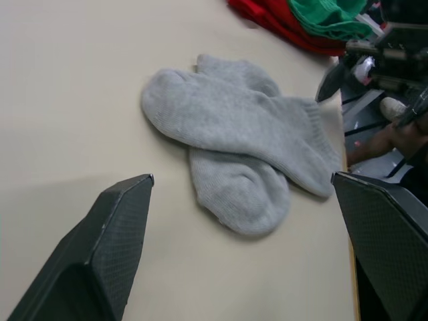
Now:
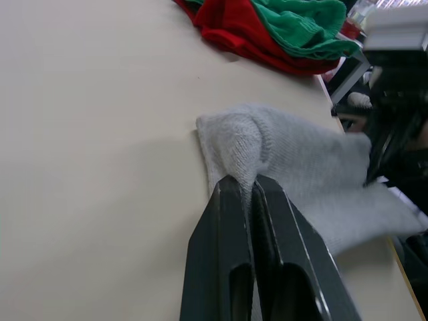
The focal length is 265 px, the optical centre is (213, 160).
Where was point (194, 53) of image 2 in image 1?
[217, 15]
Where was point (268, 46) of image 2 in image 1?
[287, 19]
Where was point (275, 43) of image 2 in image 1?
[293, 17]
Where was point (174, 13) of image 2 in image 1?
out of view
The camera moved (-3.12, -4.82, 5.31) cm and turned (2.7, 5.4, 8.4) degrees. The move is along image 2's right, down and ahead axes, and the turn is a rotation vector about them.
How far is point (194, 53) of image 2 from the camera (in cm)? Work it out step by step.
In image 1: (217, 15)
Lens distortion: small
Without the rotation = (217, 15) rotated by (-2.7, -5.4, -8.4) degrees = (172, 33)
Shift in x = 172 − 194 = -22 px
Pixels from centre = 172 − 213 = -41 px
Depth = (focal length × move right − pixels from centre × move ahead) / shift = (265 × (-3.12) − (-41) × 5.31) / (-22) = (-826.8 − (-217.71)) / (-22) = -609.09 / (-22) = 27.7 cm
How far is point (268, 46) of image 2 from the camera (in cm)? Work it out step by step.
In image 1: (287, 19)
Lens distortion: small
Without the rotation = (287, 19) rotated by (-2.7, -5.4, -8.4) degrees = (240, 30)
Shift in x = 240 − 268 = -28 px
Pixels from centre = 240 − 213 = 27 px
Depth = (focal length × move right − pixels from centre × move ahead) / shift = (265 × (-3.12) − 27 × 5.31) / (-28) = (-826.8 − 143.37) / (-28) = -970.17 / (-28) = 34.6 cm
